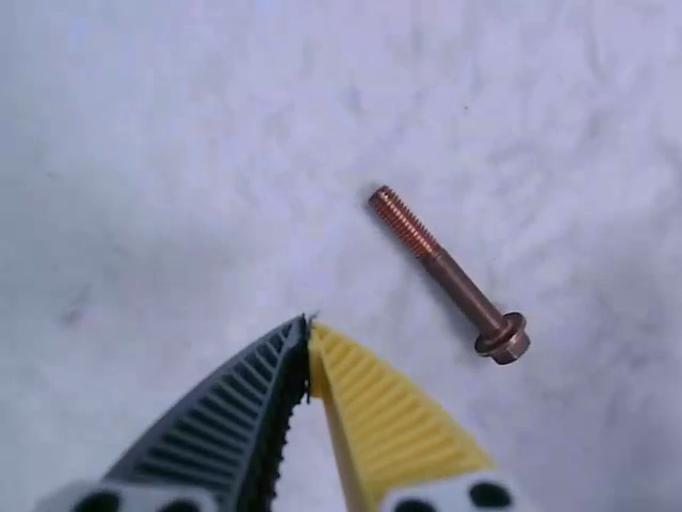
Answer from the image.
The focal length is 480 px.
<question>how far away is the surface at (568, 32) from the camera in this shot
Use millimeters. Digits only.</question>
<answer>132</answer>
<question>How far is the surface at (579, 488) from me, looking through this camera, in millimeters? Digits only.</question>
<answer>185</answer>
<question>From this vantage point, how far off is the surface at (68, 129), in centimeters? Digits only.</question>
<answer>14.8</answer>
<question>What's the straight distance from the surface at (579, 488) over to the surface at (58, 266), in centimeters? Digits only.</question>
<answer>20.7</answer>
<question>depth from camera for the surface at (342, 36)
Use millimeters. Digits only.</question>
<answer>134</answer>
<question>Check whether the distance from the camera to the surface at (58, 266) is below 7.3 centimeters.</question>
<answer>No.</answer>
